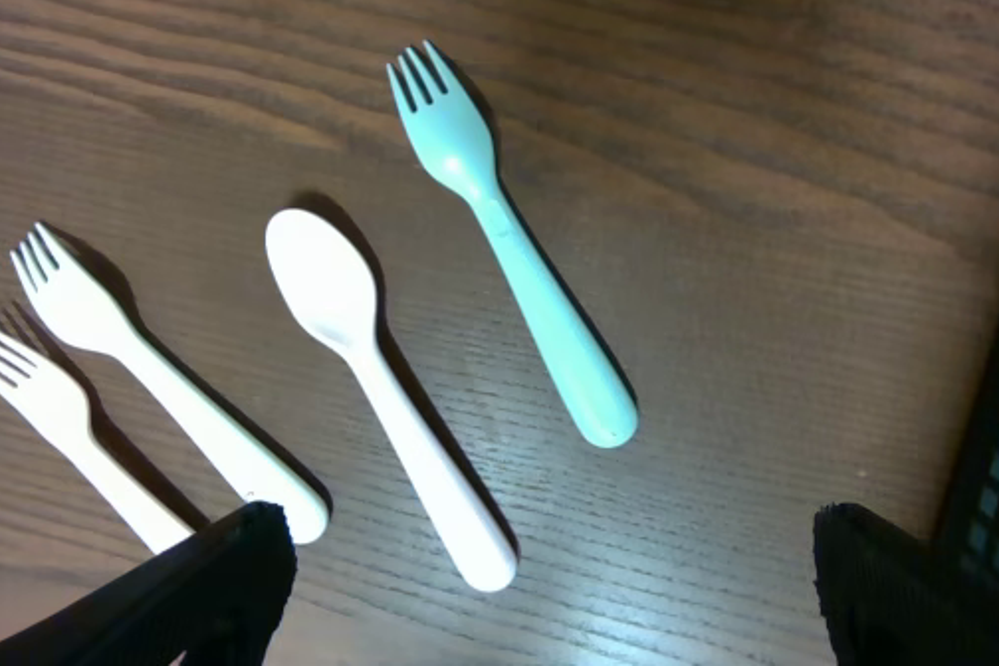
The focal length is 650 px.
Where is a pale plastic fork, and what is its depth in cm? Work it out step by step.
Position in the image: (443, 119)
Edges: (404, 51), (613, 444)
Size in the image = √((613 − 404)² + (444 − 51)²) = 445 px
Actual size ≈ 15.9 cm
Distance = focal length × actual size ÷ size in the image = 650 × 15.9 ÷ 445 = 23.2 cm
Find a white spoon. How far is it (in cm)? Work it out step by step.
Position in the image: (320, 266)
Edges: (289, 209), (483, 591)
Size in the image = √((483 − 289)² + (591 − 209)²) = 428 px
Actual size ≈ 15.9 cm
Distance = focal length × actual size ÷ size in the image = 650 × 15.9 ÷ 428 = 24.1 cm
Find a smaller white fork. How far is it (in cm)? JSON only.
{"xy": [24, 377], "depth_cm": 24.8}
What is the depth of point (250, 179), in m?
0.237
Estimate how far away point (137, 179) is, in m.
0.239
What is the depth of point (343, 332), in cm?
23.3
